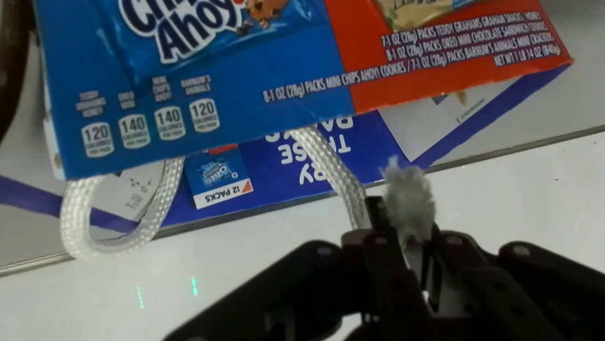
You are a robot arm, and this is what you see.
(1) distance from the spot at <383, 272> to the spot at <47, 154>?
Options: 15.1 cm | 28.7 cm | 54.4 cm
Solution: 15.1 cm
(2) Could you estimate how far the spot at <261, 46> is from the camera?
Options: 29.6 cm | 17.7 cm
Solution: 17.7 cm
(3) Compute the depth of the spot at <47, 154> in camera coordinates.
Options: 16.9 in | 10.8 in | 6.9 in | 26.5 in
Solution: 6.9 in
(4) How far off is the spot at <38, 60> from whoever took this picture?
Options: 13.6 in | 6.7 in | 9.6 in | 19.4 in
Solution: 6.7 in
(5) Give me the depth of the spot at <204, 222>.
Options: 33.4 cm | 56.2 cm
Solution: 33.4 cm
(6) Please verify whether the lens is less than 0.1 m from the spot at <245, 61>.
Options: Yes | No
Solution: No
